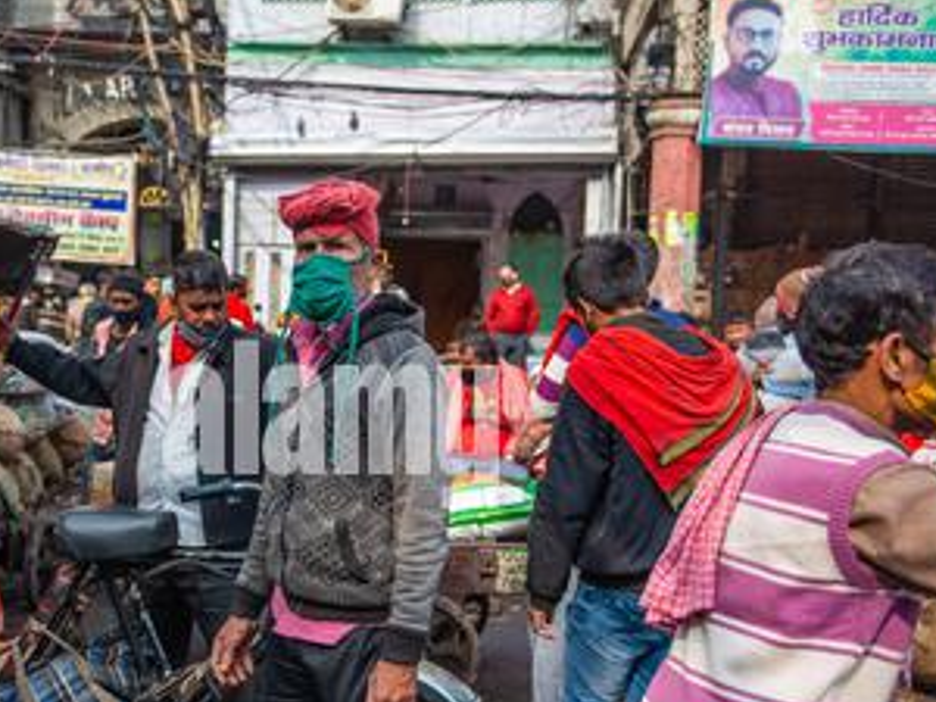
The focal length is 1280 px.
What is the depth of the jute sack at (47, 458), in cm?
892.6
